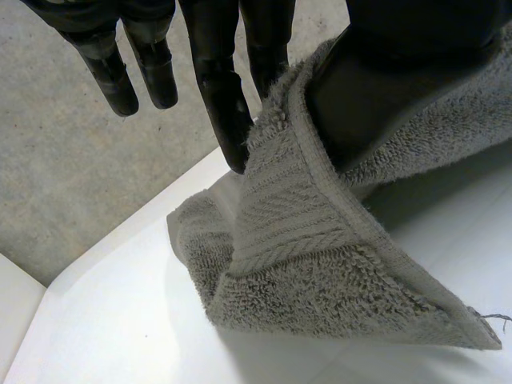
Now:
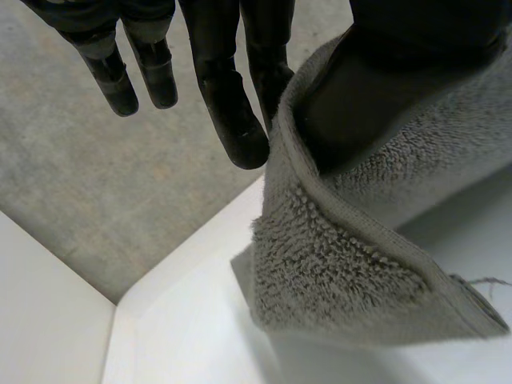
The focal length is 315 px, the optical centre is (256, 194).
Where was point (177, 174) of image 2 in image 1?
[119, 143]
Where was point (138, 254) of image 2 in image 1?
[74, 231]
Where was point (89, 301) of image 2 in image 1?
[10, 281]
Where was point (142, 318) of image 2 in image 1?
[69, 298]
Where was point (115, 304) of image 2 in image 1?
[46, 286]
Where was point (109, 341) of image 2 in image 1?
[29, 325]
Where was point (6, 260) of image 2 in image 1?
out of view
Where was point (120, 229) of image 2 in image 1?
[52, 202]
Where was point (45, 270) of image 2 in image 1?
out of view
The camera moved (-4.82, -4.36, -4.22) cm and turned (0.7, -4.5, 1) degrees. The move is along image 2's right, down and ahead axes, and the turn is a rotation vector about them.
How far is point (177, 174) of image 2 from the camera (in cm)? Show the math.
Match in image 1: (119, 143)
Lens distortion: small
Without the rotation = (119, 143) rotated by (-0.7, 4.5, -1) degrees = (147, 151)
Shift in x = 147 - 177 = -30 px
Pixels from centre = 147 - 256 = -109 px
Depth = (focal length × move right - pixels from centre × move ahead) / shift = (315 × (-4.82) - (-109) × (-4.22)) / (-30) = (-1518.3 - 459.98) / (-30) = -1978.28 / (-30) = 65.9 cm
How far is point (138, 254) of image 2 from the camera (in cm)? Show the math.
Match in image 1: (74, 231)
Lens distortion: small
Without the rotation = (74, 231) rotated by (-0.7, 4.5, -1) degrees = (106, 236)
Shift in x = 106 - 138 = -32 px
Pixels from centre = 106 - 256 = -150 px
Depth = (focal length × move right - pixels from centre × move ahead) / shift = (315 × (-4.82) - (-150) × (-4.22)) / (-32) = (-1518.3 - 633) / (-32) = -2151.3 / (-32) = 67.2 cm
